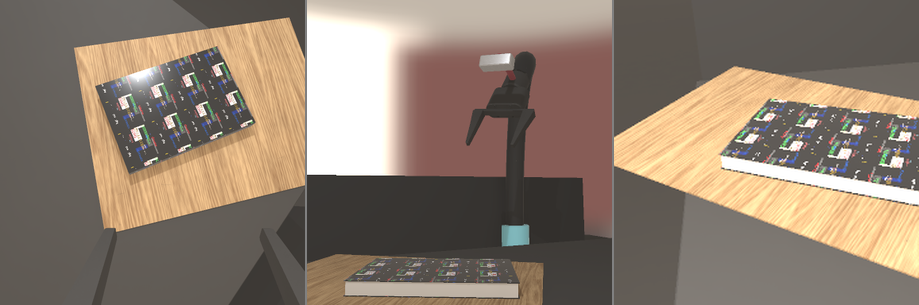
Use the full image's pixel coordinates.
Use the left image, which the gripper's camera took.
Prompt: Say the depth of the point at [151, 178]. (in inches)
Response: 14.3 in

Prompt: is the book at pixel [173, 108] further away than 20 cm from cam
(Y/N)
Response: Y

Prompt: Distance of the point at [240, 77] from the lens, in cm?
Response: 40.1 cm

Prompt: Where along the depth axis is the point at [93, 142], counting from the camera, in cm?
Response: 37.5 cm

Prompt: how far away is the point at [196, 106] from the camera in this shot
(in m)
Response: 0.368 m

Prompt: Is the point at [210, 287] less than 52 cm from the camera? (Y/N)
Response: Y

